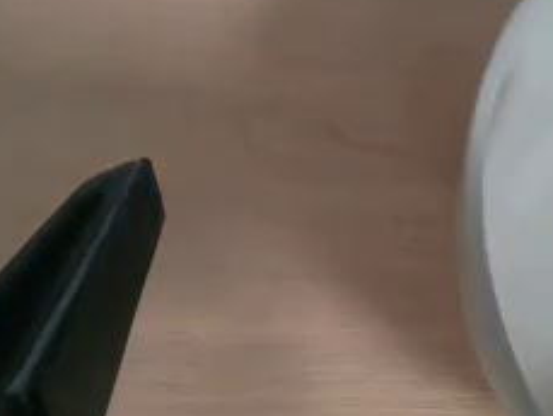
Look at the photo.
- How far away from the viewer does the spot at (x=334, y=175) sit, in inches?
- It's 7.1in away.
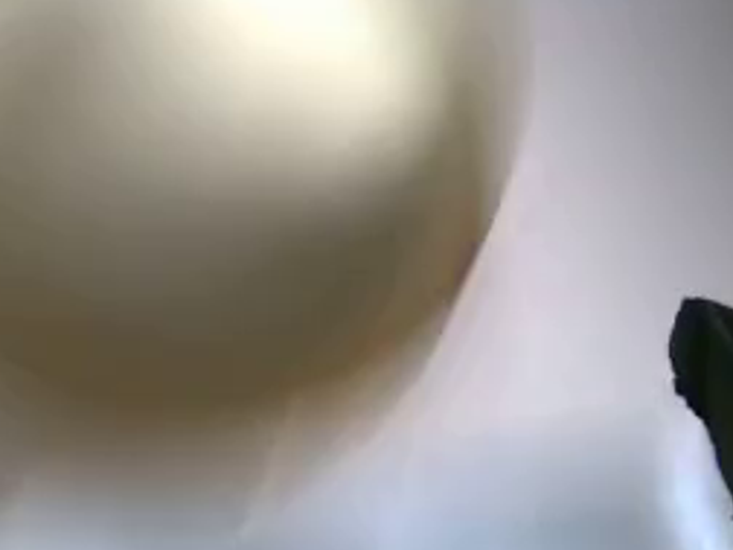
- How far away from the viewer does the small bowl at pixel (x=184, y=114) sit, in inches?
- It's 8.9in away.
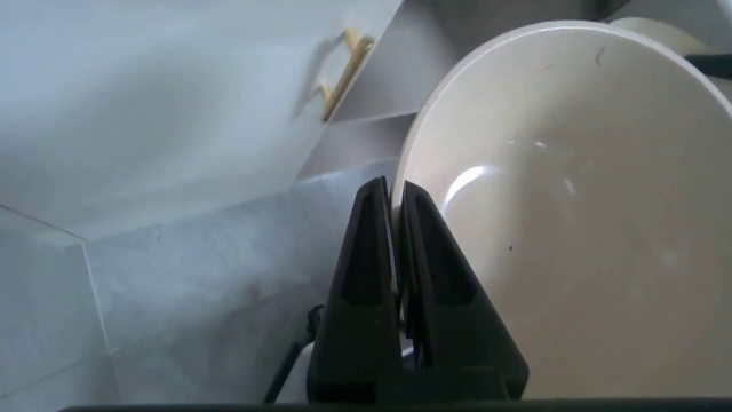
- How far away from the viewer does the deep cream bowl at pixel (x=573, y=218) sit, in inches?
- It's 6.8in away.
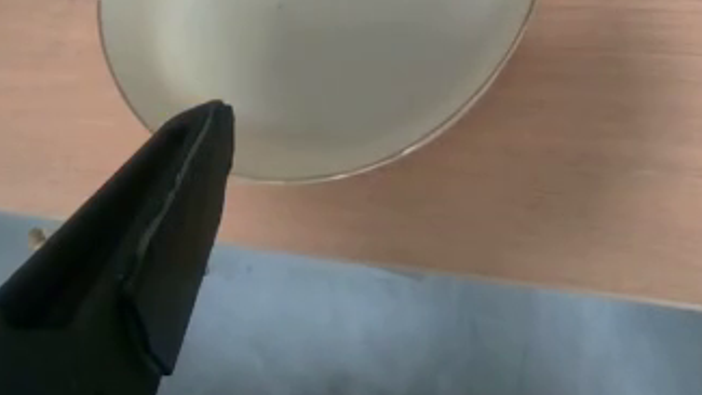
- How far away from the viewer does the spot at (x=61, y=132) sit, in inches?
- It's 10.1in away.
